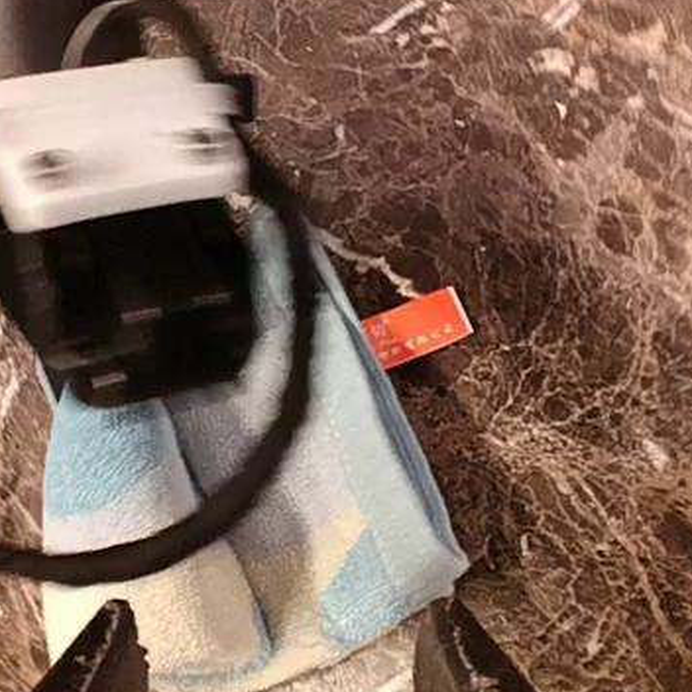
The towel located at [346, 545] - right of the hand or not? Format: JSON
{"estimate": true}

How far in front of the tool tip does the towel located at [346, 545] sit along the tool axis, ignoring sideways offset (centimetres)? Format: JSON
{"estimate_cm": 5.1}

